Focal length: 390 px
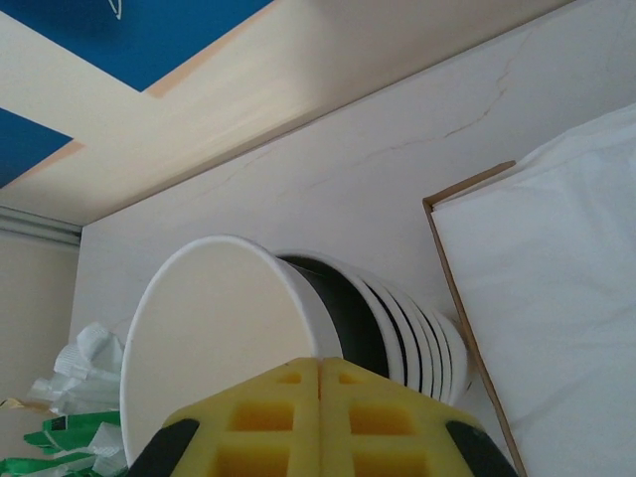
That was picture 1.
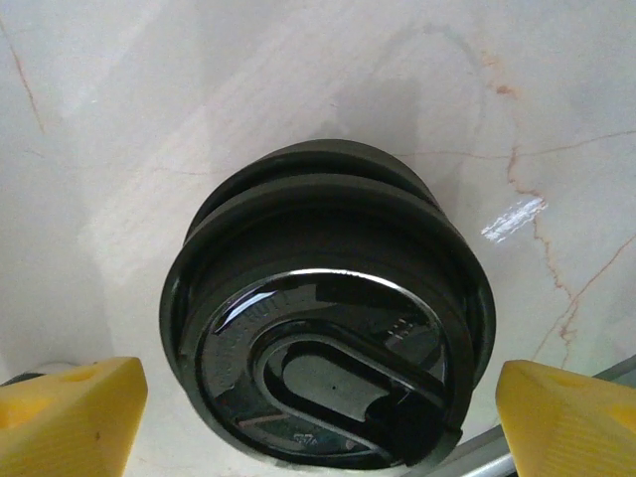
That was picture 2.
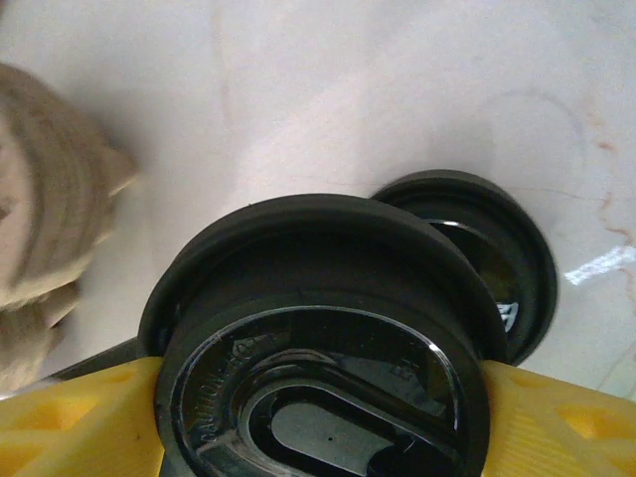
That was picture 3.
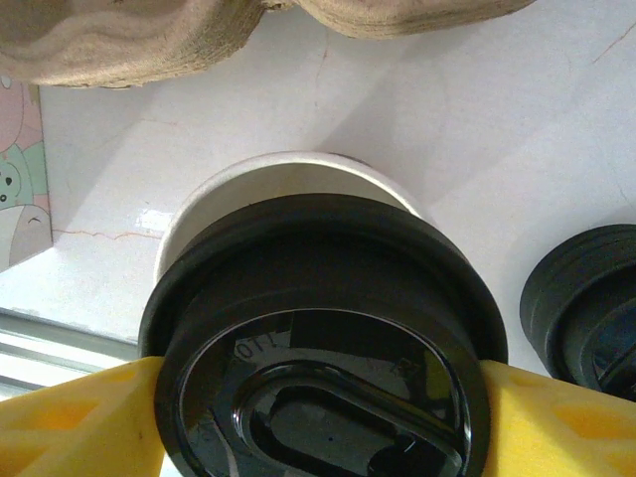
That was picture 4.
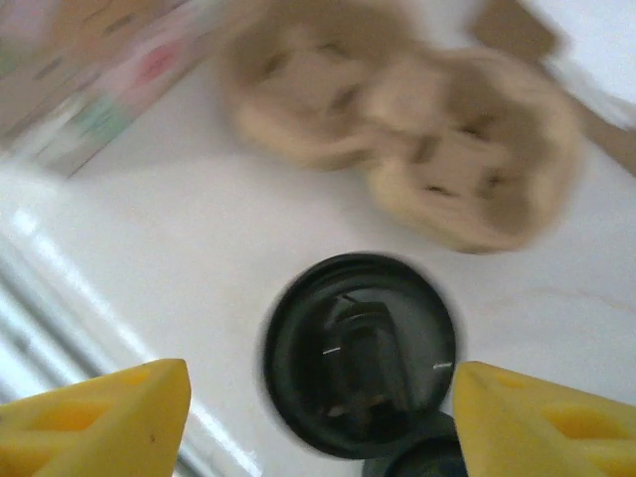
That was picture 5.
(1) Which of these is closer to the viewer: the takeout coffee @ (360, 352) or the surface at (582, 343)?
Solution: The takeout coffee @ (360, 352)
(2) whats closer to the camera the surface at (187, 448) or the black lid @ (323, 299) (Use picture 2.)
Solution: The black lid @ (323, 299)
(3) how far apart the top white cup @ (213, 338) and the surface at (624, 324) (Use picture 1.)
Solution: Around 20.9 cm
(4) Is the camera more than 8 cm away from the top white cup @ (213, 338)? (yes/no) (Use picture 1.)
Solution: Yes
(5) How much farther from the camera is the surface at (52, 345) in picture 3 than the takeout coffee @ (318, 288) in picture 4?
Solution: 17.7 cm
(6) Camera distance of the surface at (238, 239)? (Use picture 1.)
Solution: Around 11.3 cm
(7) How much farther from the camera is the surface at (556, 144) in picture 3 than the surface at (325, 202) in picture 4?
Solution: 7.7 cm
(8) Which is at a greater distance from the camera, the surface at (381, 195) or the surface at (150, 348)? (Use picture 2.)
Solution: The surface at (150, 348)
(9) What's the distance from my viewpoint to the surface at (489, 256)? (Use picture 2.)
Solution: Around 14.3 cm
